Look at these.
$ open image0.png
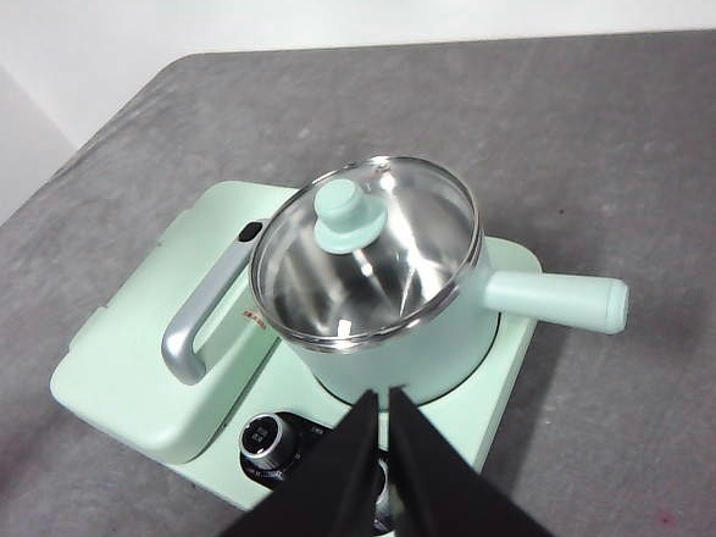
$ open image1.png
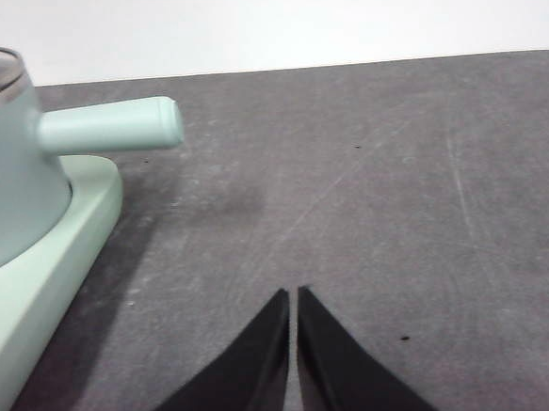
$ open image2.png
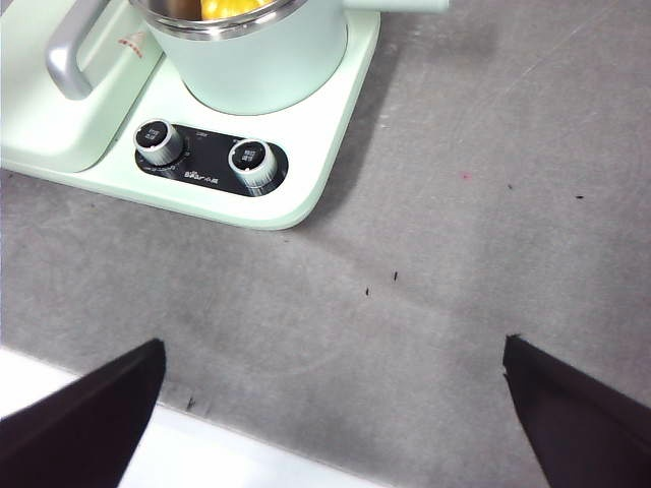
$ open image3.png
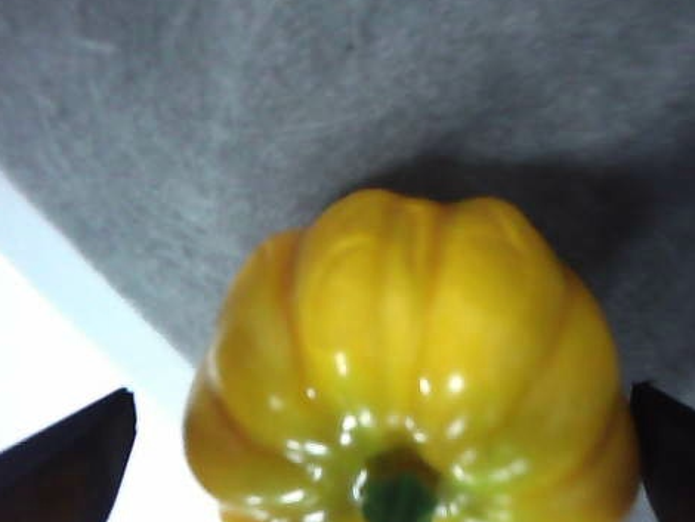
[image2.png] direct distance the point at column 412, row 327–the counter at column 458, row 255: 70 millimeters
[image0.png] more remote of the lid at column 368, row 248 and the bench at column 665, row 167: the bench
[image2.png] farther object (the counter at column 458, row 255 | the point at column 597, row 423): the counter at column 458, row 255
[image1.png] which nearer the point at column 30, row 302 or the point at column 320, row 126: the point at column 30, row 302
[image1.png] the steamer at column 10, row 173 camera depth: 241 millimeters
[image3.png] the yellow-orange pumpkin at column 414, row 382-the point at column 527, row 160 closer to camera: the yellow-orange pumpkin at column 414, row 382
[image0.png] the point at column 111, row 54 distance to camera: 1202 millimeters
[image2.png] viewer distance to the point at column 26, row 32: 424 millimeters
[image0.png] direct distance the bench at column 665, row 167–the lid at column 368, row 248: 329 millimeters
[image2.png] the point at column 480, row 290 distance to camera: 356 millimeters
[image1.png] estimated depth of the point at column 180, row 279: 308 millimeters
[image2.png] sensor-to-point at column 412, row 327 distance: 352 millimeters
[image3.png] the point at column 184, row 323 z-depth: 171 millimeters
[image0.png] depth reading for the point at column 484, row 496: 78 millimeters
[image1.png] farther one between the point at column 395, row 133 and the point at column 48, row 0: the point at column 48, row 0
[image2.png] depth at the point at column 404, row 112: 435 millimeters
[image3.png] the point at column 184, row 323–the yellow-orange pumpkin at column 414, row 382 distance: 89 millimeters
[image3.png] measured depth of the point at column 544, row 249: 111 millimeters
